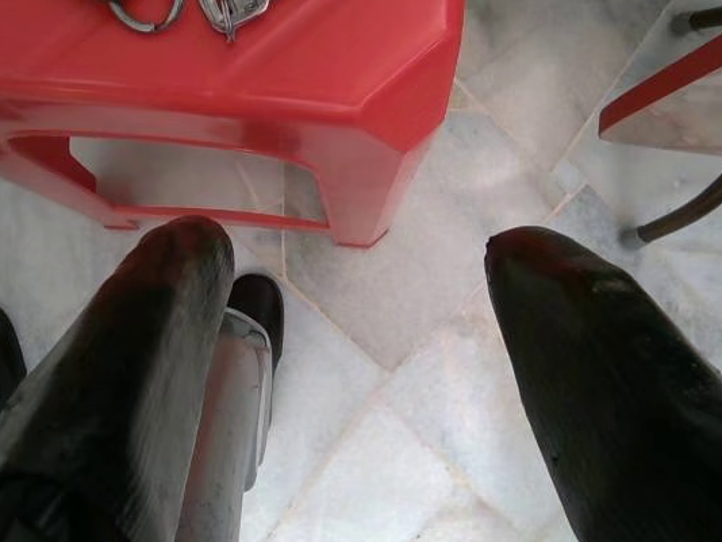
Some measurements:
1. Camera-to-point at (43, 30) range? (Unit: inches)
~7.4 inches
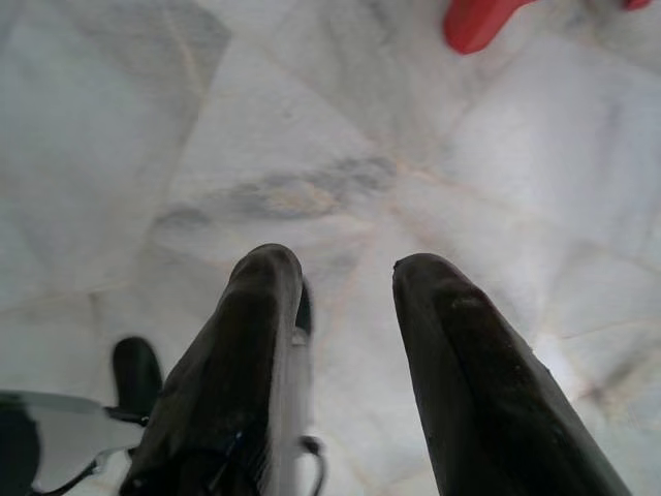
2. Camera-to-point at (636, 335) range? (Unit: inches)
~26.1 inches
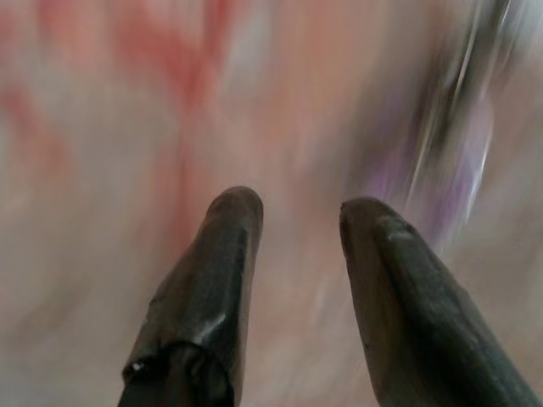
3. Camera-to-point at (467, 75) range? (Unit: inches)
~5.4 inches
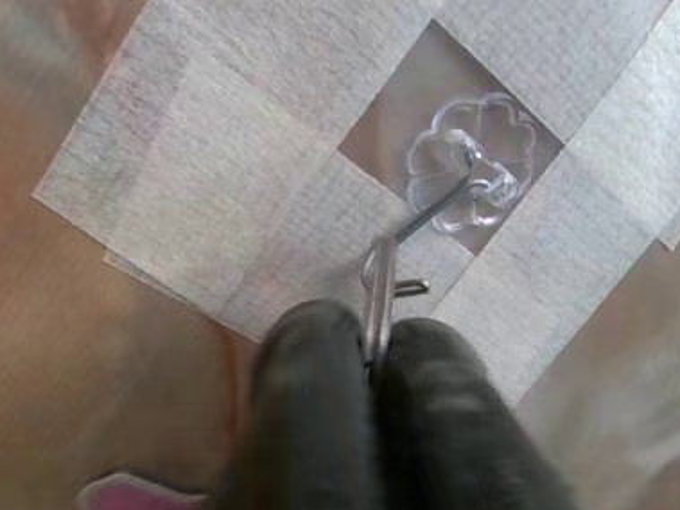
4. Camera-to-point at (659, 166) range? (Unit: inches)
~5.3 inches
